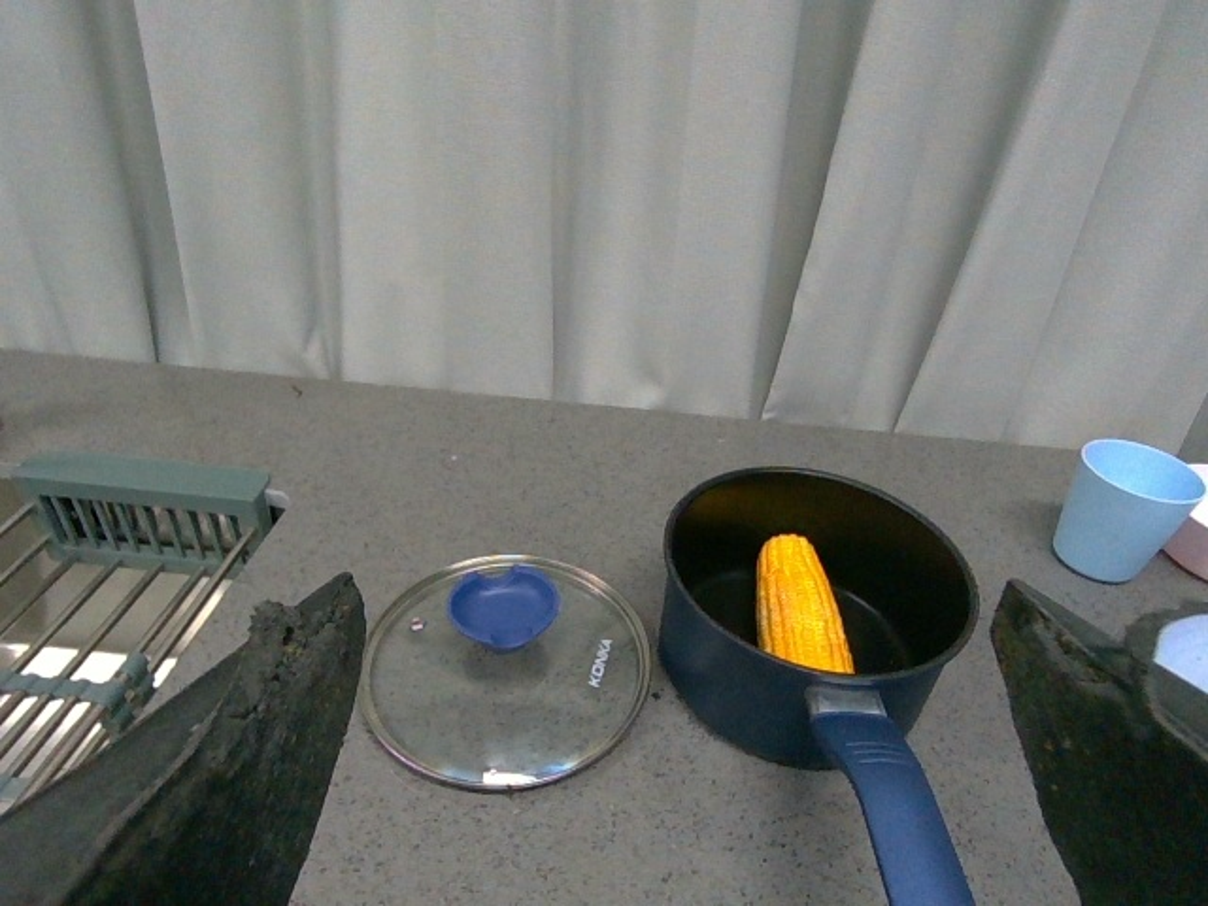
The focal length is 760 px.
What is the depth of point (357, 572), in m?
0.515
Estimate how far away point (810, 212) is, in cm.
61.8
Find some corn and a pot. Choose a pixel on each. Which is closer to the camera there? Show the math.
Corn: pixel (799, 621), depth ≈ 41.2 cm
Pot: pixel (903, 586), depth ≈ 47.2 cm
Depths: 41.2 < 47.2
Closer to the camera: corn
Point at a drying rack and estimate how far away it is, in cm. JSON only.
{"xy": [123, 548], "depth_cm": 62.4}
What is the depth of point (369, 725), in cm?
41.1
